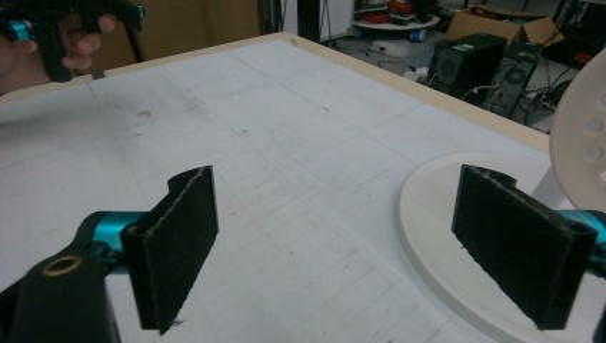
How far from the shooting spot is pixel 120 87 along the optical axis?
0.502 meters

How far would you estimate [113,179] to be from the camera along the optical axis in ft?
1.071

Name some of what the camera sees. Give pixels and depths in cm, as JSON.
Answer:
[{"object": "spoon bowl", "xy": [582, 143], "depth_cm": 14.5}]

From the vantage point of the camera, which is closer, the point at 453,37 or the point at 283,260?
the point at 283,260

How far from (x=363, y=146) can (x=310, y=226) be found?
137mm

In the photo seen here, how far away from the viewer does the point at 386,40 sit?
2.797 meters

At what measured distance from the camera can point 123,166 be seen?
1.127 feet

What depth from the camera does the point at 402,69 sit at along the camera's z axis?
227.7cm

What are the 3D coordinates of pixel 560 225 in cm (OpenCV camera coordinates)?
(5.3, 1.1, 6.3)

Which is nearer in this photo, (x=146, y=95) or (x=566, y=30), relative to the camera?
(x=146, y=95)

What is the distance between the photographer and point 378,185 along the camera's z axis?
0.313 metres

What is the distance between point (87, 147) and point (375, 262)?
1.167 feet

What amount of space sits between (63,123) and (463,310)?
505 millimetres

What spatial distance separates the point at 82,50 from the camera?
360 mm

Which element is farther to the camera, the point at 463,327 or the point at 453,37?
the point at 453,37

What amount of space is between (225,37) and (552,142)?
6.692 feet

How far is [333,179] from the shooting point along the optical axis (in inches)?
12.63

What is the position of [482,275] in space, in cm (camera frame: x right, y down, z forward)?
(12.7, 7.4, 21.8)
